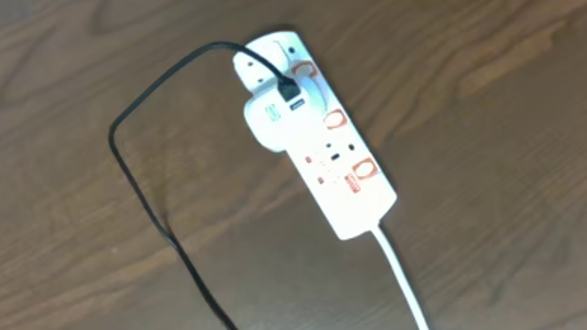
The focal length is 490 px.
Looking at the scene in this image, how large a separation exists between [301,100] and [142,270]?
231 millimetres

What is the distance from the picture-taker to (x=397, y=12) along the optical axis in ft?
1.582

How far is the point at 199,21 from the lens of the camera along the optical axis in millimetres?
513

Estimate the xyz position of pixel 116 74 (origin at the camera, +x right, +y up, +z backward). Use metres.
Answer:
(-0.180, 0.092, -0.519)

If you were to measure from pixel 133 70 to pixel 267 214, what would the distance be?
205 millimetres

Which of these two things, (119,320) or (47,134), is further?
(47,134)

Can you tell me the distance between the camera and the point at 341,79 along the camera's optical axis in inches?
18.95

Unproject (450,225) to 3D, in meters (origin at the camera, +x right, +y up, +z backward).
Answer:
(0.146, -0.056, -0.444)

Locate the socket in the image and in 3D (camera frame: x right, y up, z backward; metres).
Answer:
(320, 146), at (0.025, 0.016, -0.446)

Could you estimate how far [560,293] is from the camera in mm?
421

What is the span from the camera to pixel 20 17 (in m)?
0.545

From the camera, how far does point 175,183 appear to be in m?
0.492

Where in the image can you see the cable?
(190, 267)

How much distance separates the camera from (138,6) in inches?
20.71

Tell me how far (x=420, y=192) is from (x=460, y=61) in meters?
0.131

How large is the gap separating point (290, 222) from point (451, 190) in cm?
15.4

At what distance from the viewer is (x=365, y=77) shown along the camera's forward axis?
0.478 m

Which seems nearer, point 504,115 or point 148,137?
point 504,115

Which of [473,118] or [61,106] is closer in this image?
[473,118]
